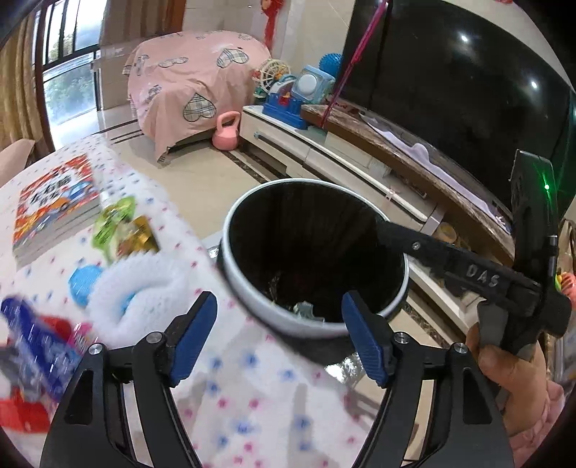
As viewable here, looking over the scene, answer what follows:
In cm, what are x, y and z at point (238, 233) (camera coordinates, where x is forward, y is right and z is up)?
(24.2, -4.2, 0.3)

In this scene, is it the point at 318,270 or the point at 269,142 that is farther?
the point at 269,142

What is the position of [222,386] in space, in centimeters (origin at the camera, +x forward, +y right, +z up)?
(13.7, -4.1, -11.4)

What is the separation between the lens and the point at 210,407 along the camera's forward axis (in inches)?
4.85

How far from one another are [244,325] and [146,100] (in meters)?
1.487

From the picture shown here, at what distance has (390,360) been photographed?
0.063 metres

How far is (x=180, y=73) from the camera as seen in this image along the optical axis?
3.354ft

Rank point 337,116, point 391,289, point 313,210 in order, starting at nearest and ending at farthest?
point 391,289 < point 313,210 < point 337,116

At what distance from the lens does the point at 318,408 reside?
133 mm

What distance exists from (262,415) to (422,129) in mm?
994

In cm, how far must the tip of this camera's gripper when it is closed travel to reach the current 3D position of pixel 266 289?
26.1

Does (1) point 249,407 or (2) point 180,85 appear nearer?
(1) point 249,407

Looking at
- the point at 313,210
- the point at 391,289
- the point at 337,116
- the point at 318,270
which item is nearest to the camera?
the point at 391,289

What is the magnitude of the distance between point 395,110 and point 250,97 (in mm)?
888

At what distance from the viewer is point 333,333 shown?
0.157 meters

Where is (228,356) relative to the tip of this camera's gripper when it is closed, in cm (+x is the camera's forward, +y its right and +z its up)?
(2.3, -3.8, -5.9)

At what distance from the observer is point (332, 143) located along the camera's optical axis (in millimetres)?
885

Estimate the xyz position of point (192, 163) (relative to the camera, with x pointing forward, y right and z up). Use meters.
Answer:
(1.206, -0.504, 0.430)

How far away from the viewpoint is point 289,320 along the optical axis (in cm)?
15.7

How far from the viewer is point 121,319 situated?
4.50 inches

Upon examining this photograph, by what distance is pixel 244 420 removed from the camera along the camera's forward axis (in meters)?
0.121

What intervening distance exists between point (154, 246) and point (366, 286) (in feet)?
0.824

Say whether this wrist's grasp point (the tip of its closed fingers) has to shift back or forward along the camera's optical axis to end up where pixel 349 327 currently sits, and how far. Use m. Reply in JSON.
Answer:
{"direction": "back", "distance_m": 0.032}

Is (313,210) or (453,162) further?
(453,162)

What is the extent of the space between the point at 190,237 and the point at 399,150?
79.8cm

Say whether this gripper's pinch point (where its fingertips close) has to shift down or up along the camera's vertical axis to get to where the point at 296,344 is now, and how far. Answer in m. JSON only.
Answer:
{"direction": "down", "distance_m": 0.054}

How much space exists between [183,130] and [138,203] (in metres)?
1.128
